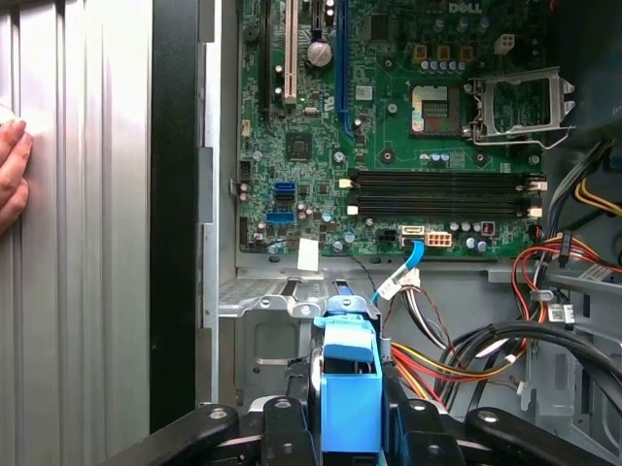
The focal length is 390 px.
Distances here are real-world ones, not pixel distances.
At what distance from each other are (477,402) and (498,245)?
131 millimetres

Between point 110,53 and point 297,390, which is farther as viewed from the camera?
point 110,53

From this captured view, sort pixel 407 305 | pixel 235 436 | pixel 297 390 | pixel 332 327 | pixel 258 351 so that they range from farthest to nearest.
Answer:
1. pixel 258 351
2. pixel 407 305
3. pixel 332 327
4. pixel 297 390
5. pixel 235 436

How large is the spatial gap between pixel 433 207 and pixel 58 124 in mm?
327

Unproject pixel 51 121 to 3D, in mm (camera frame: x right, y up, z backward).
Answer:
(-226, 101, -331)

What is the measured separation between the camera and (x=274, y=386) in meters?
0.33

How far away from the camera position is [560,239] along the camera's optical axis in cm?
28.2

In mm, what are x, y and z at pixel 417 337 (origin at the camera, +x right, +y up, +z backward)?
(90, -84, -323)

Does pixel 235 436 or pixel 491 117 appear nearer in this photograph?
pixel 235 436

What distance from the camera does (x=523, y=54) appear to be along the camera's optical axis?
12.02 inches

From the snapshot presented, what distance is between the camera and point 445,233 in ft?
0.99

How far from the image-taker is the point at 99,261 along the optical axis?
33.0 centimetres

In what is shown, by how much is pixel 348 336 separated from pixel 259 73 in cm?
24.2

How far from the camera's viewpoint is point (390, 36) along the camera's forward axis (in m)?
0.31

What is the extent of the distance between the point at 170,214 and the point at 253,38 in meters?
0.21

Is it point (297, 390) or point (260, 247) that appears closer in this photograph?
point (297, 390)

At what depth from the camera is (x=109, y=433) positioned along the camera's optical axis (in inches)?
12.97

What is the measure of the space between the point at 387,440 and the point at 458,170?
24.1cm

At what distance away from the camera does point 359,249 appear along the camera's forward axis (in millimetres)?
312

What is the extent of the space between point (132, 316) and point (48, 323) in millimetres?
75

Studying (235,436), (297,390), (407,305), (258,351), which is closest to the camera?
(235,436)

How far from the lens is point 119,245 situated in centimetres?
32.9

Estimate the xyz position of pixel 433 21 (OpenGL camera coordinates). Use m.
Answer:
(0.100, 0.175, -0.308)
